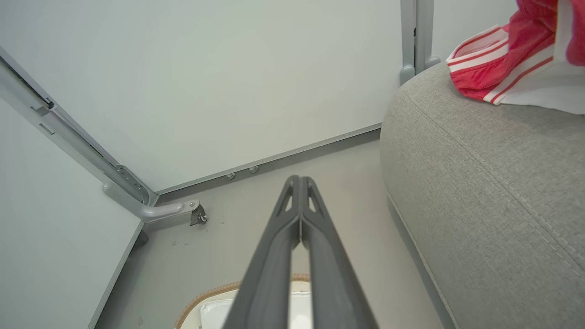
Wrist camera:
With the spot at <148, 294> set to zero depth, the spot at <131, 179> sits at 16.2 centimetres.
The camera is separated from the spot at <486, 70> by 24.7 centimetres.
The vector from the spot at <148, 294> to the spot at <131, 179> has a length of 39.4 centimetres.
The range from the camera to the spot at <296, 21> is 52.4 centimetres.
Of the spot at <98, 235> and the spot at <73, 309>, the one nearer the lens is the spot at <73, 309>.
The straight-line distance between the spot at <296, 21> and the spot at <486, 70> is 41.9 centimetres.
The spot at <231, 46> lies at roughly 55.1 centimetres from the camera.
